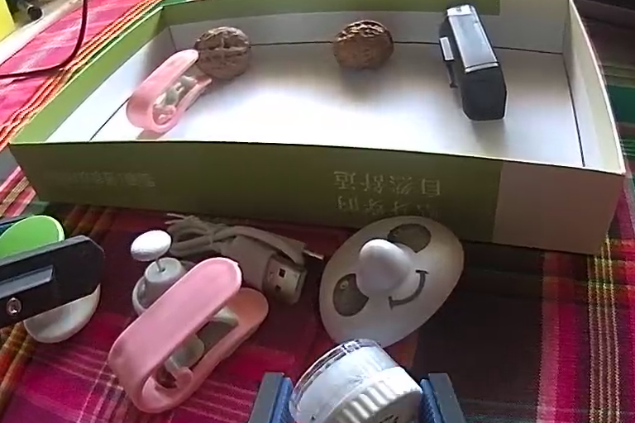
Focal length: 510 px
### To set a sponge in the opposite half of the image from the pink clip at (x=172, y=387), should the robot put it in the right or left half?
Right

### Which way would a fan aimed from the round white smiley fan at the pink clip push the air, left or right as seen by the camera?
Left

